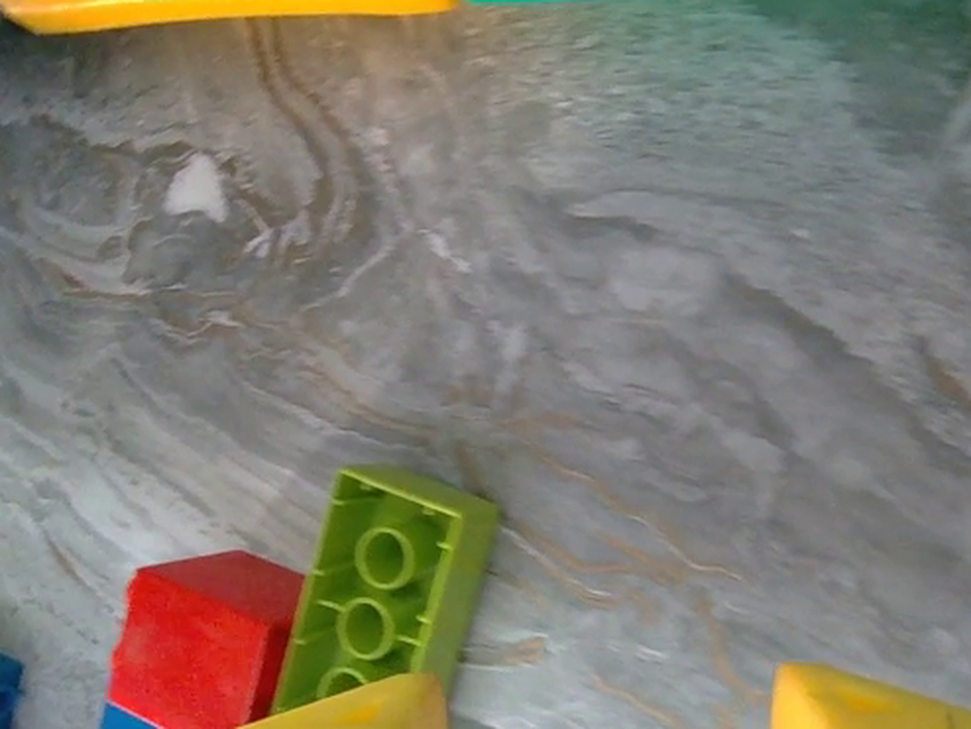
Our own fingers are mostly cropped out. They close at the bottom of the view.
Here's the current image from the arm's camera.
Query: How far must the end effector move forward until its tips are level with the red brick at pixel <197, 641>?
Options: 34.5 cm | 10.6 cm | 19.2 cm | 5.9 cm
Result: 5.9 cm
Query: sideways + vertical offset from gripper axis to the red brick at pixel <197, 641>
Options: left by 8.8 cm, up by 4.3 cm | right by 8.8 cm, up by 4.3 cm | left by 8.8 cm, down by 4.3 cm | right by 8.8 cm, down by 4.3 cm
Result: left by 8.8 cm, down by 4.3 cm
